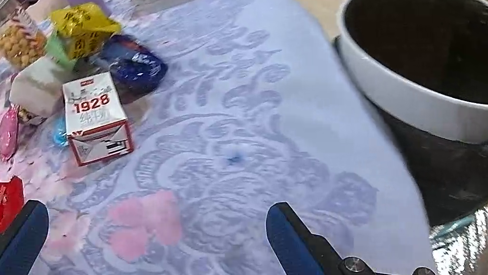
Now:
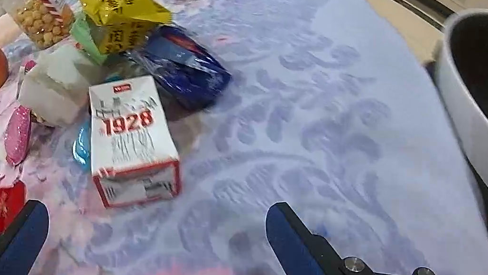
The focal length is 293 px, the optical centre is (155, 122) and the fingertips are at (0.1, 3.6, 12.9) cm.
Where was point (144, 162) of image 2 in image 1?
[103, 124]
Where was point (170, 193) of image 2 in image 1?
[125, 149]
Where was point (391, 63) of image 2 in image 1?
[296, 37]
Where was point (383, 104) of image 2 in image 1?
[284, 65]
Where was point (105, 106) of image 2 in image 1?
[75, 95]
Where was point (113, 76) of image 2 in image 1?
[80, 77]
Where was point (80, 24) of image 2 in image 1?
[52, 40]
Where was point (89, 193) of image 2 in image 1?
[68, 164]
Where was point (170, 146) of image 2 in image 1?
[121, 114]
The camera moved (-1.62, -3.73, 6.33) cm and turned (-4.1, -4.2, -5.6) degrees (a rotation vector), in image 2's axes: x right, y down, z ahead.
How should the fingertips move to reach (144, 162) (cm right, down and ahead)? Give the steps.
Match in image 1: (103, 124)
Lens distortion: small
Without the rotation = (103, 124) rotated by (4.1, 4.2, 5.6) degrees = (126, 99)
Shift in y = 99 - 162 = -63 px
Pixels from centre = 99 - 122 = -23 px
Depth = (focal length × move down - pixels from centre × move ahead) / shift = (293 × (-3.73) - (-23) × 6.33) / (-63) = (-1092.89 - (-145.59)) / (-63) = -947.3 / (-63) = 15.0 cm
Right of the camera = (x - centre x) × depth / focal length = (144 - 155) × 15.0 / 293 = -0.6 cm
Down from the camera = (y - centre y) × depth / focal length = (162 - 122) × 15.0 / 293 = 2.0 cm
Offset = (right, down, depth) - fingertips = (-0.6, 2.0, 15.0) - (0.1, 3.6, 12.9) = (-0.7, -1.6, 2.1) cm
Between the fingers? no
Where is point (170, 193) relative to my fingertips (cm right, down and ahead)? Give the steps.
Match in image 1: (125, 149)
Lens distortion: small
Without the rotation = (125, 149) rotated by (4.1, 4.2, 5.6) degrees = (145, 126)
Shift in y = 126 - 193 = -67 px
Pixels from centre = 126 - 122 = 4 px
Depth = (focal length × move down - pixels from centre × move ahead) / shift = (293 × (-3.73) - 4 × 6.33) / (-67) = (-1092.89 - 25.32) / (-67) = -1118.21 / (-67) = 16.7 cm
Right of the camera = (x - centre x) × depth / focal length = (170 - 155) × 16.7 / 293 = 0.9 cm
Down from the camera = (y - centre y) × depth / focal length = (193 - 122) × 16.7 / 293 = 4.0 cm
Offset = (right, down, depth) - fingertips = (0.9, 4.0, 16.7) - (0.1, 3.6, 12.9) = (0.8, 0.4, 3.8) cm
Between the fingers? no
